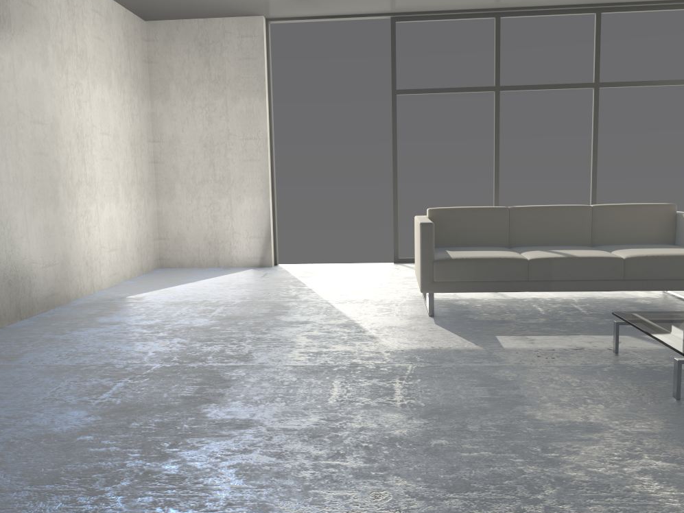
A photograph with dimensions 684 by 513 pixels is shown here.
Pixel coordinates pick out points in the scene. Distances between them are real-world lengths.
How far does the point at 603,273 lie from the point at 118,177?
4.06 metres

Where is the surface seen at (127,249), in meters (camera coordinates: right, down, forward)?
(-1.98, -0.07, 5.59)

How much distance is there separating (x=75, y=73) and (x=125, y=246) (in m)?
1.59

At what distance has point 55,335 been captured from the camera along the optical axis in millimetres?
3565

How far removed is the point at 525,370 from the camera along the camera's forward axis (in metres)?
2.72

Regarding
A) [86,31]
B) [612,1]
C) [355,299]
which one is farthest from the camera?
[612,1]

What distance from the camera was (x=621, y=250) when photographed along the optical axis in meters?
3.89

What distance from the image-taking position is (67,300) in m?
4.55

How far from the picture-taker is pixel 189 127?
20.2ft

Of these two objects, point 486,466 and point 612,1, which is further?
point 612,1

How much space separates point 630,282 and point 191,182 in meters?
4.26

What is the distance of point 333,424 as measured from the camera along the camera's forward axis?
7.08 feet

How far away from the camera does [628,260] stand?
3.68m

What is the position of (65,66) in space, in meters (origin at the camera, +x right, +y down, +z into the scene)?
(-2.08, -1.42, 4.56)

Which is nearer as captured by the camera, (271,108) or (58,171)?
(58,171)

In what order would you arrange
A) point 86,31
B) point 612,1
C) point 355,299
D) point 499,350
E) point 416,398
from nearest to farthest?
point 416,398 < point 499,350 < point 355,299 < point 86,31 < point 612,1

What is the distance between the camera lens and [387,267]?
6033 millimetres

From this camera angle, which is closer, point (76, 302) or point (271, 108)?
point (76, 302)

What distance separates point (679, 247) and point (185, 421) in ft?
10.8

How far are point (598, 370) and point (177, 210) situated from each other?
4.68 meters

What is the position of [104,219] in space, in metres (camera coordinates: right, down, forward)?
(-2.01, -0.31, 5.15)

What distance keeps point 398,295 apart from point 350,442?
2.58m

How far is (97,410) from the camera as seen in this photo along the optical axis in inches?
92.2
